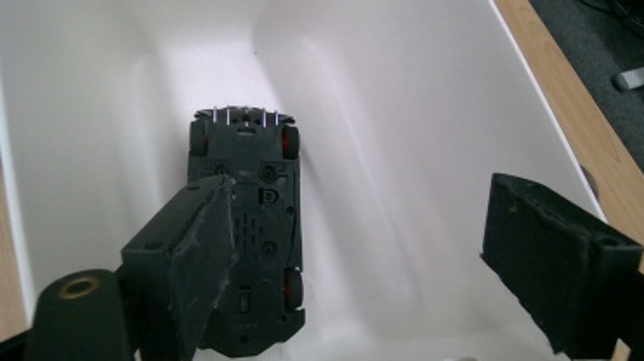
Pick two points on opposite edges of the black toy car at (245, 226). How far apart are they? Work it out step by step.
Physical size ≈ 14.3 cm
Edges: (241, 107), (250, 354)
Size in the image = √((250 - 241)² + (354 - 107)²) = 247 px
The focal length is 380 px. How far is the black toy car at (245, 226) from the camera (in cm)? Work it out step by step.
Depth = focal length × physical size / size in the image = 380 × 14.3 / 247 = 22.0 cm
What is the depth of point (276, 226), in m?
0.220
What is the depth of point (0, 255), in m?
0.216
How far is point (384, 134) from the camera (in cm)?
28.1
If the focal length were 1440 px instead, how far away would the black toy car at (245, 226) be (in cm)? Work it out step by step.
Depth = focal length × physical size / size in the image = 1440 × 14.3 / 247 = 83.4 cm
